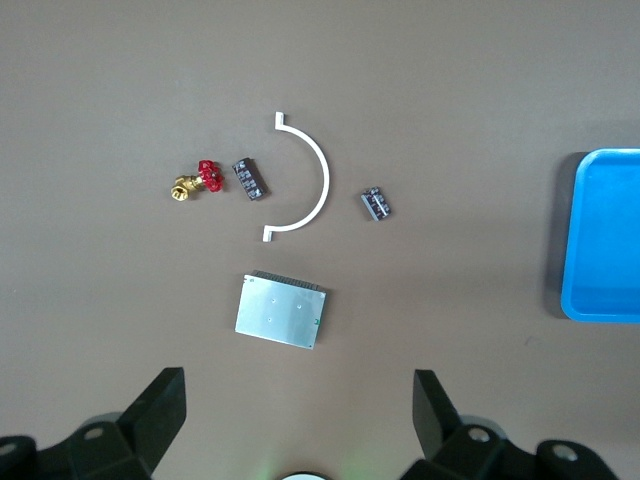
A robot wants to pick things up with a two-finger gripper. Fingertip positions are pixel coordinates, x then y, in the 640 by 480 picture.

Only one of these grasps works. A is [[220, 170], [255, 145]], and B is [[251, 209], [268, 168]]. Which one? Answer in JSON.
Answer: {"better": "B", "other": "slips"}

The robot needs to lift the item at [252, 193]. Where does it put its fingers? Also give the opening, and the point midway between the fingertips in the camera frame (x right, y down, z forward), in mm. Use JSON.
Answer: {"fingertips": [[239, 185], [263, 172]], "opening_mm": 45, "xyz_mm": [-113, -102, 610]}

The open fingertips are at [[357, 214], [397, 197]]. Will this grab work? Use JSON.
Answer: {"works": true}

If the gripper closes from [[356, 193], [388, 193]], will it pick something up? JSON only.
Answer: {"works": true}

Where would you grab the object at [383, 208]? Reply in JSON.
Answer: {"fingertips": [[362, 210], [388, 195]]}

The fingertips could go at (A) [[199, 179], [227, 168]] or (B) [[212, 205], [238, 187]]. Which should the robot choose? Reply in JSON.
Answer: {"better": "A", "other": "slips"}

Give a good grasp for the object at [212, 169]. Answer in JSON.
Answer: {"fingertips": [[197, 185], [230, 165]]}

